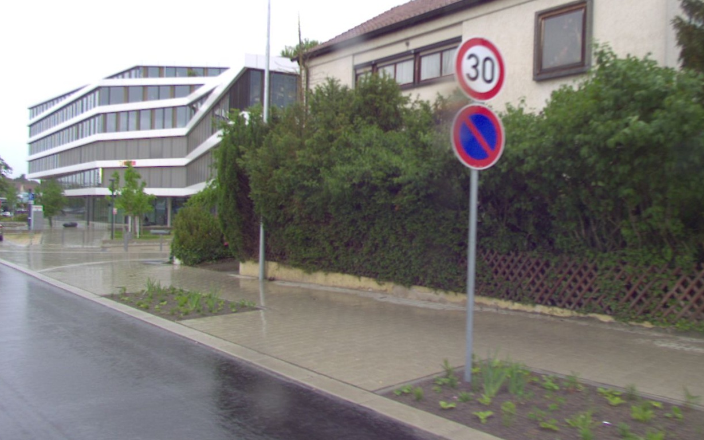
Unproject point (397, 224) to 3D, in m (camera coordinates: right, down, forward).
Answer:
(0.85, 0.09, 10.56)

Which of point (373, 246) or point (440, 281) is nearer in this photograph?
point (440, 281)

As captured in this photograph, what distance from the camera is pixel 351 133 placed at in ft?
37.7

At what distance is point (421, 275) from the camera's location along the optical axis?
1057 cm

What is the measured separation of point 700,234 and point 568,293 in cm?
259

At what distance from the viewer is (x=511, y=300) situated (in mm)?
8975

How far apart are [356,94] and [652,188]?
7366 mm

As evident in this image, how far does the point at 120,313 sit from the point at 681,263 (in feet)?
28.9

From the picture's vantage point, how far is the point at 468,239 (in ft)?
30.9

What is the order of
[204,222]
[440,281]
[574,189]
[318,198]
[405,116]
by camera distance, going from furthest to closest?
1. [204,222]
2. [318,198]
3. [405,116]
4. [440,281]
5. [574,189]

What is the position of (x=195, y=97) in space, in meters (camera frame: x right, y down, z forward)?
(-20.80, -15.92, 78.56)

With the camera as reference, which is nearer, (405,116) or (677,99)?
(677,99)

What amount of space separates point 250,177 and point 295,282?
3.32 metres

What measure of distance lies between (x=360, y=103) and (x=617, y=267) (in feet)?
22.9

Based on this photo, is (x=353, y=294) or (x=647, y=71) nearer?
(x=647, y=71)

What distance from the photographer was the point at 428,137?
8504 mm

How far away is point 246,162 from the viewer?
14.4m

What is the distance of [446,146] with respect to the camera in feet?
28.0

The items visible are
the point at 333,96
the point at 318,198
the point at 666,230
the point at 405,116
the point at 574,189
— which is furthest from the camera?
the point at 333,96

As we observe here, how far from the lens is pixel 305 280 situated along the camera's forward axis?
14011 mm

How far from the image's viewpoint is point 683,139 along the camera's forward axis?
19.2 ft

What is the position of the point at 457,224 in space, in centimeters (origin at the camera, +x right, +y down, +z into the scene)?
(178, 8, 946)

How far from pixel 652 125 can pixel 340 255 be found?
7839 mm
